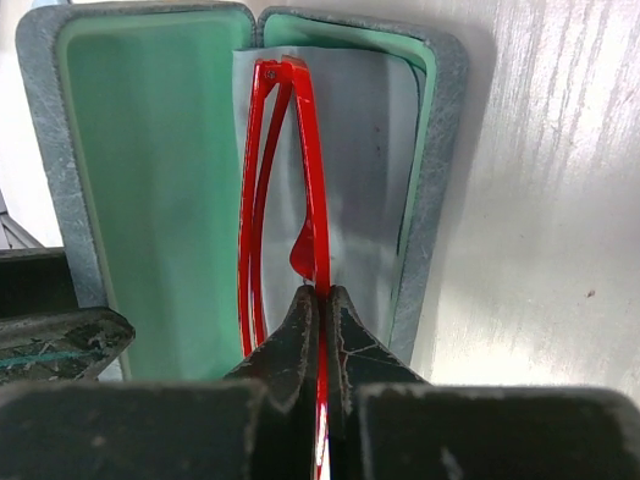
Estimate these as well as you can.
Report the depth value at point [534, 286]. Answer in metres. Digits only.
0.128

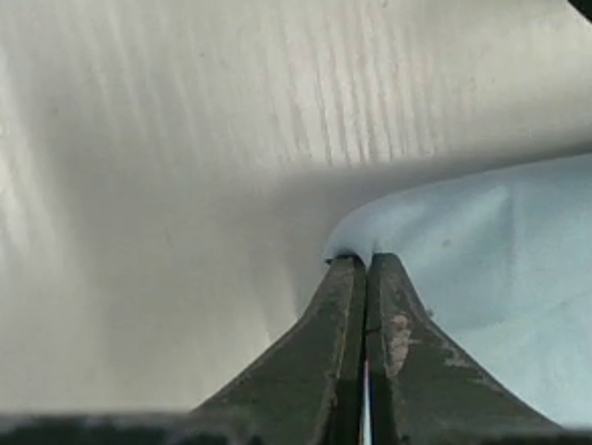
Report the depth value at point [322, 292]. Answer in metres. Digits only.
0.121

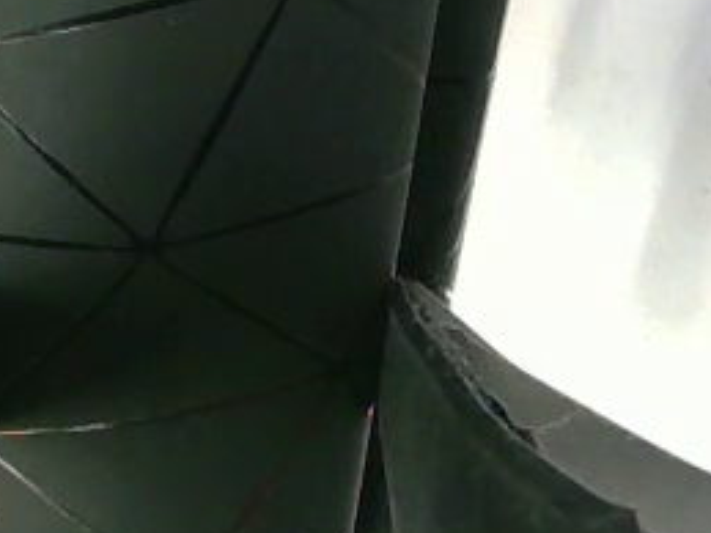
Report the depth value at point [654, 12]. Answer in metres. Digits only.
0.235

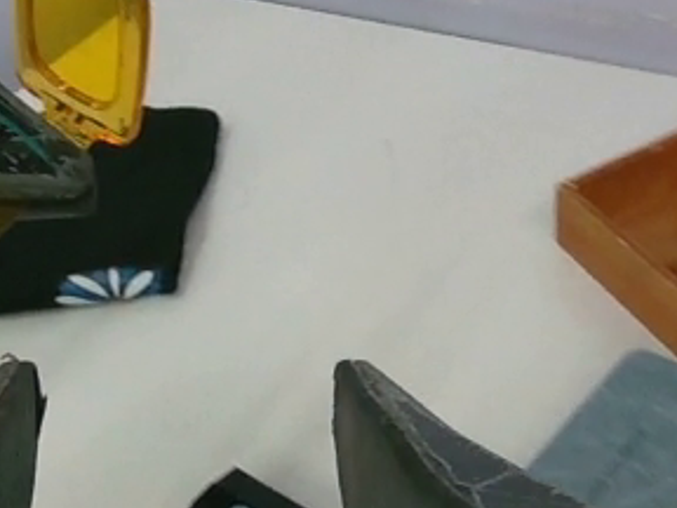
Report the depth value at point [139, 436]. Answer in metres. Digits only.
0.547

